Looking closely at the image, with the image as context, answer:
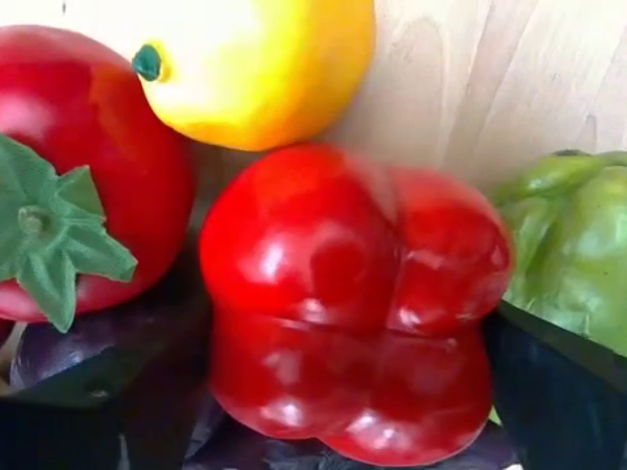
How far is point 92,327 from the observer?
112 millimetres

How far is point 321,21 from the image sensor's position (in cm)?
9.0

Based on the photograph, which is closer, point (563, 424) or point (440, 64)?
point (563, 424)

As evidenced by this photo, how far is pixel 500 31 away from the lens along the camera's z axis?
0.143 meters

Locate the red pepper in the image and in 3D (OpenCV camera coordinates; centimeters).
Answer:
(348, 303), at (0.6, 1.3, 8.0)

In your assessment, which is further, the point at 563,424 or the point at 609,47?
the point at 609,47

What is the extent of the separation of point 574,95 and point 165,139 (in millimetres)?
142

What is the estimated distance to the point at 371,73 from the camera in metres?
0.142

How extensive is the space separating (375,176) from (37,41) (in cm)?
7.8

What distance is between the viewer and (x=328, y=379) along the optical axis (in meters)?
0.082

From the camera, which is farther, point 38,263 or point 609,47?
point 609,47

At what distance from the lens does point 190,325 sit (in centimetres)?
8.3

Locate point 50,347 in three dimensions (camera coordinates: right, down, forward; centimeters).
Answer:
(-7.2, 3.1, 11.1)

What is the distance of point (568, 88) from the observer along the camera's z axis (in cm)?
15.4

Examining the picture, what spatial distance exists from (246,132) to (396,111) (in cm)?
7.0

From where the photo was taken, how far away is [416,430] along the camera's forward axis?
8.7cm

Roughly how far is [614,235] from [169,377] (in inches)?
5.12

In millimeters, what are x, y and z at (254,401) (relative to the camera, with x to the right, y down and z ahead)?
(-12, 33, 84)
